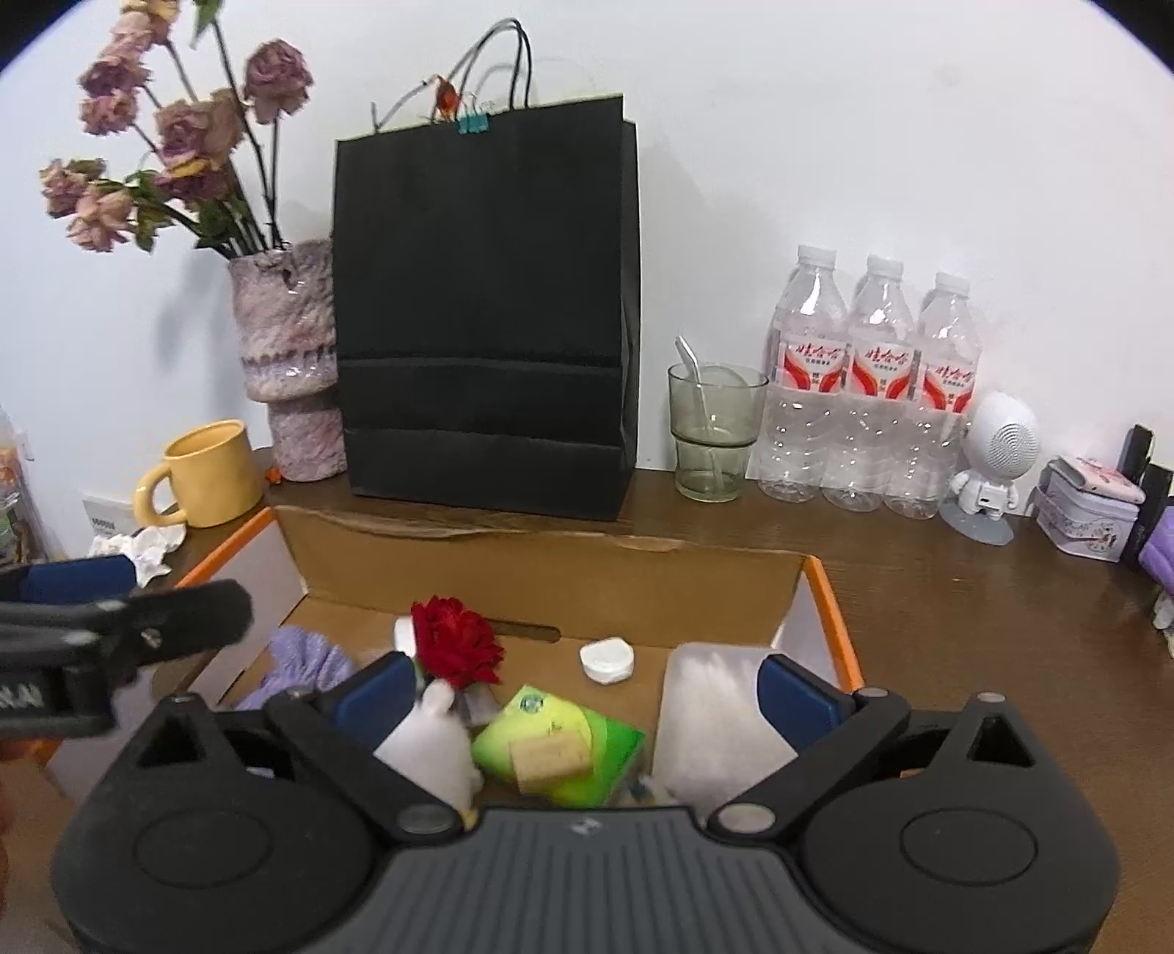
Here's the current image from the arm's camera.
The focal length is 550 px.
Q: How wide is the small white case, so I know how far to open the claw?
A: Approximately 0.029 meters.
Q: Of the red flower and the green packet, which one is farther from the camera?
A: The red flower, it's more distant.
